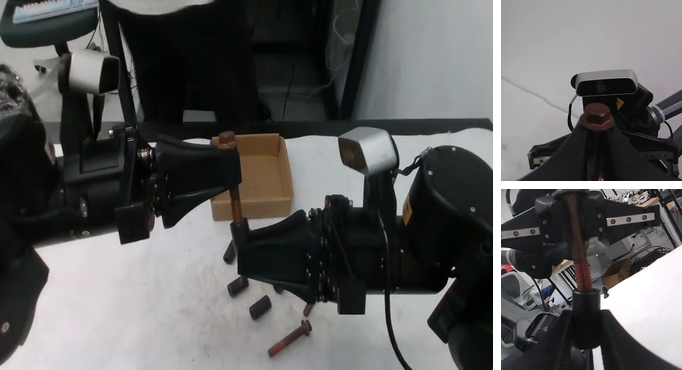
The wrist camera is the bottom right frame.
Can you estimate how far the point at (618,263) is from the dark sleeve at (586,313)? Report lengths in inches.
86.2 inches

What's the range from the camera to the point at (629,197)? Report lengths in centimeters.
180.7 centimeters

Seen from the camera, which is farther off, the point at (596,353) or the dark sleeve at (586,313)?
the point at (596,353)

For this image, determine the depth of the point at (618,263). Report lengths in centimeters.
225.9 centimeters

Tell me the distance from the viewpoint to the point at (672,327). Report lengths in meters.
0.407 meters

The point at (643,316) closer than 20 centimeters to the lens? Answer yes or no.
no

